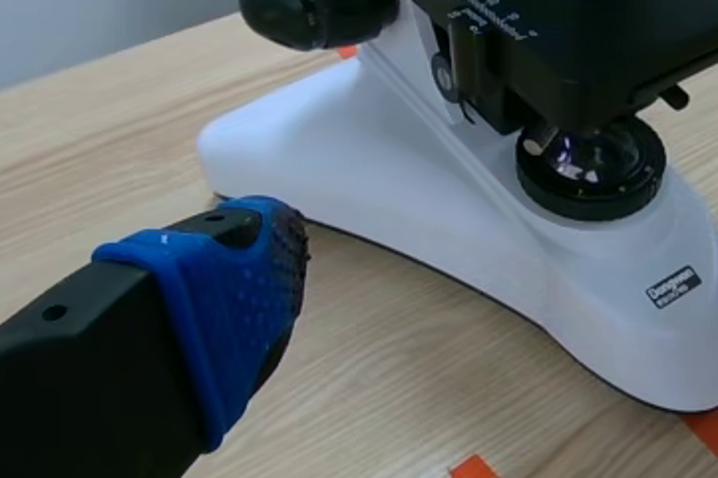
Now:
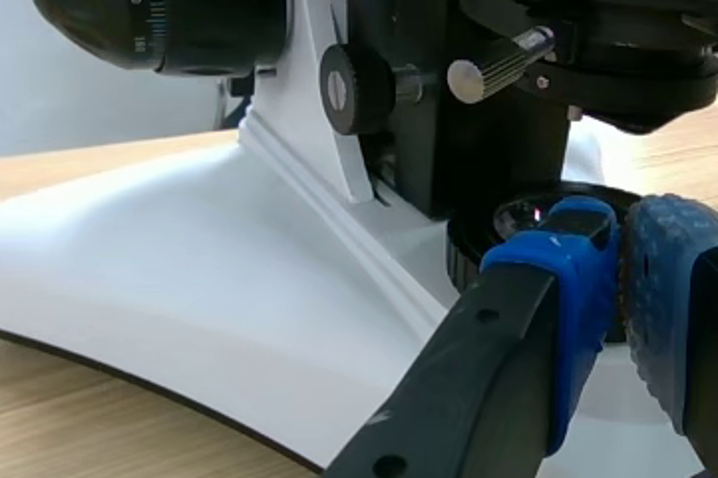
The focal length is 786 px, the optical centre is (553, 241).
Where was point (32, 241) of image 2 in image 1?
[255, 151]
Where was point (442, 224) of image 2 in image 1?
[511, 139]
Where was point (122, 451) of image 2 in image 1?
[334, 269]
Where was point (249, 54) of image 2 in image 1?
[373, 29]
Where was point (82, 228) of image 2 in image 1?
[283, 141]
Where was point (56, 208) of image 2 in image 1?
[260, 126]
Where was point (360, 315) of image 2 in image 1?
[470, 201]
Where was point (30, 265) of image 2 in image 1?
[258, 167]
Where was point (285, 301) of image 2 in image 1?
[424, 191]
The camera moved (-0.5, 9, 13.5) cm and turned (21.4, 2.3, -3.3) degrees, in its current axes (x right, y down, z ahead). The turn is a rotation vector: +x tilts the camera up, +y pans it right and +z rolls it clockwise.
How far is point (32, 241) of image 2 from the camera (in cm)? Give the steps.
Match in image 1: (255, 151)
Lens distortion: too large to triangulate
Estimated depth ≈ 23.7 cm
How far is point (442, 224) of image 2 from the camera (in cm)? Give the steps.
Match in image 1: (511, 139)
Lens distortion: small
With the camera's turn undone = (511, 139) rotated by (-21.4, -2.3, 3.3) degrees = (475, 434)
Parallax in y = 434 − 224 = 210 px
Pixels from centre = 434 − 241 = 193 px
Depth = (focal length × move down − pixels from centre × move ahead) ÷ parallax = (786 × 9 − 193 × 13.5) ÷ 210 = (7074 − 2605.5) ÷ 210 = 4468.5 ÷ 210 = 21.3 cm
